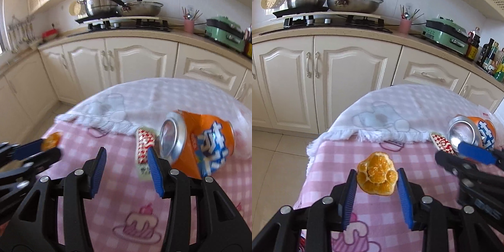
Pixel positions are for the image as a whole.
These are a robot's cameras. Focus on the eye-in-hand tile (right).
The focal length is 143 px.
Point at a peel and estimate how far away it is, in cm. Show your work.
Location: (377, 177)
Endpoints: (376, 194), (378, 151)
Apparent span = sqrt((378 - 376)^2 + (194 - 151)^2) = 43 px
True span: about 3.8 cm
Distance from the camera = focal length * true span / apparent span = 143 * 3.8 / 43 = 12.6 cm
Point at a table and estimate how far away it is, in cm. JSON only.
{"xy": [389, 216], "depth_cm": 12.4}
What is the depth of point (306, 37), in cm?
46.4
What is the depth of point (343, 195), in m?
0.084
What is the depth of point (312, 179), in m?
0.137
